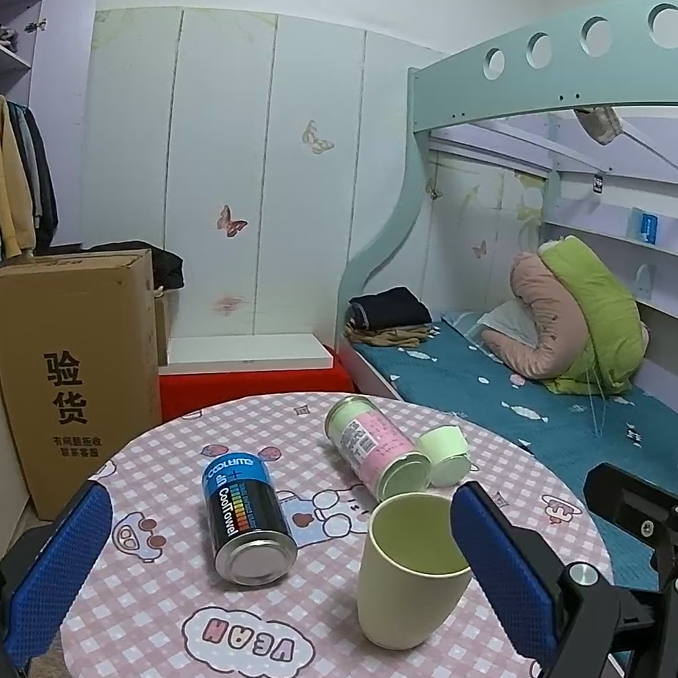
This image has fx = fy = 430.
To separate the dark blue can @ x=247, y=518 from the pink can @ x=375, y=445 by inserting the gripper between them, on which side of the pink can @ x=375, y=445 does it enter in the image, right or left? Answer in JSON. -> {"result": "left"}
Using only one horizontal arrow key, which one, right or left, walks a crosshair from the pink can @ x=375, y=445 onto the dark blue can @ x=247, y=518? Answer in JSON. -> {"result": "left"}
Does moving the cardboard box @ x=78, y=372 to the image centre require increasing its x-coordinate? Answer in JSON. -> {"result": "yes"}
